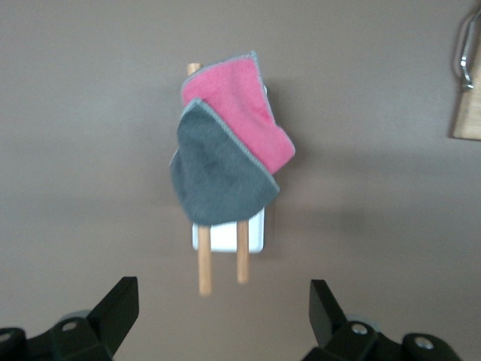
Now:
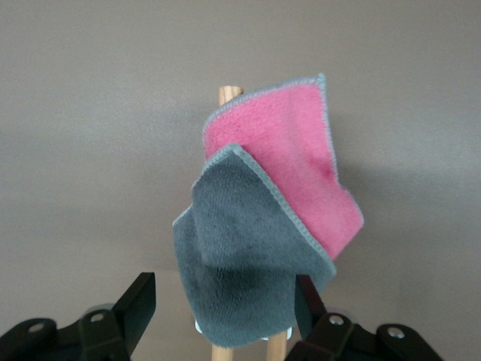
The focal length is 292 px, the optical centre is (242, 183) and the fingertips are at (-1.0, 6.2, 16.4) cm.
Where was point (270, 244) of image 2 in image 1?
[226, 160]
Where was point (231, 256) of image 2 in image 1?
[202, 169]
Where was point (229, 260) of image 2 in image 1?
[201, 171]
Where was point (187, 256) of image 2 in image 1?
[178, 178]
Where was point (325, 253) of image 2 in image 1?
[263, 167]
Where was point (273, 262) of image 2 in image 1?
[229, 172]
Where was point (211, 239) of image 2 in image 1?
[189, 159]
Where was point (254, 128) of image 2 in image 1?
[209, 88]
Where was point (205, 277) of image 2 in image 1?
[188, 185]
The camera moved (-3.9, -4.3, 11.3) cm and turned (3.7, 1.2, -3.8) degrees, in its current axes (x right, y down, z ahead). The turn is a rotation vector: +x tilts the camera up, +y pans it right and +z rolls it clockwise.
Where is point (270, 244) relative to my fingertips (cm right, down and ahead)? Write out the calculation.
Same point in image 1: (226, 160)
Lens distortion: small
Corrected for the turn = (226, 160) rotated by (-3.7, -1.2, 3.8) degrees = (221, 178)
Parallax in y = 178 − 244 = -66 px
Pixels from centre = 178 − 183 = -5 px
Depth = (focal length × move down − pixels from centre × move ahead) ÷ parallax = (292 × (-4.3) − (-5) × 11.3) ÷ (-66) = (-1255.6 − (-56.5)) ÷ (-66) = -1199.1 ÷ (-66) = 18.2 cm
Right of the camera = (x − centre x) × depth ÷ focal length = (270 − 242) × 18.2 ÷ 292 = 1.7 cm
Down from the camera = (y − centre y) × depth ÷ focal length = (244 − 183) × 18.2 ÷ 292 = 3.8 cm
Offset = (right, down, depth) − fingertips = (1.7, 3.8, 18.2) − (-1.0, 6.2, 16.4) = (2.7, -2.4, 1.8) cm
Between the fingers? no
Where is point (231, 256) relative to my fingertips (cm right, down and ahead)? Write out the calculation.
Same point in image 1: (202, 169)
Lens distortion: small
Corrected for the turn = (202, 169) rotated by (-3.7, -1.2, 3.8) degrees = (196, 185)
Parallax in y = 185 − 256 = -71 px
Pixels from centre = 185 − 183 = 2 px
Depth = (focal length × move down − pixels from centre × move ahead) ÷ parallax = (292 × (-4.3) − 2 × 11.3) ÷ (-71) = (-1255.6 − 22.6) ÷ (-71) = -1278.2 ÷ (-71) = 18.0 cm
Right of the camera = (x − centre x) × depth ÷ focal length = (231 − 242) × 18.0 ÷ 292 = -0.7 cm
Down from the camera = (y − centre y) × depth ÷ focal length = (256 − 183) × 18.0 ÷ 292 = 4.5 cm
Offset = (right, down, depth) − fingertips = (-0.7, 4.5, 18.0) − (-1.0, 6.2, 16.4) = (0.3, -1.7, 1.6) cm
Between the fingers? no
